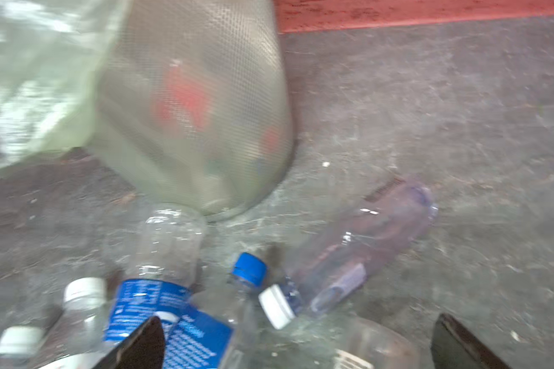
Is the direct distance between the white-labelled bottle at 70,352 and the gripper's fingertips over 0.1m?
a) Yes
b) No
Answer:
a)
right or left: where does the white-labelled bottle at 70,352 have to go to get to the blue-capped bottle at 212,338?
a) left
b) right
Answer:
b)
